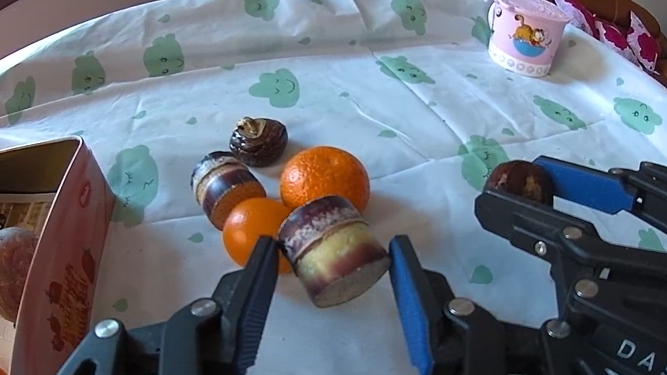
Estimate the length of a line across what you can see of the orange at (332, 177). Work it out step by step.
Actual span ≈ 4.4 cm
Opposite edges: (281, 175), (369, 180)
Span in the image = √((369 - 281)² + (180 - 175)²) = 88 px
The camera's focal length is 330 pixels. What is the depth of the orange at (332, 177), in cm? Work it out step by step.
Distance from the camera = focal length × actual span / span in the image = 330 × 4.4 / 88 = 16.5 cm
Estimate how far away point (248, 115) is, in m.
0.250
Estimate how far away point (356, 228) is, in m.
0.112
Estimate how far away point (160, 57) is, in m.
0.298
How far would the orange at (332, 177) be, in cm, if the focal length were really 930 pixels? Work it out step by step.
Distance from the camera = focal length × actual span / span in the image = 930 × 4.4 / 88 = 46.5 cm
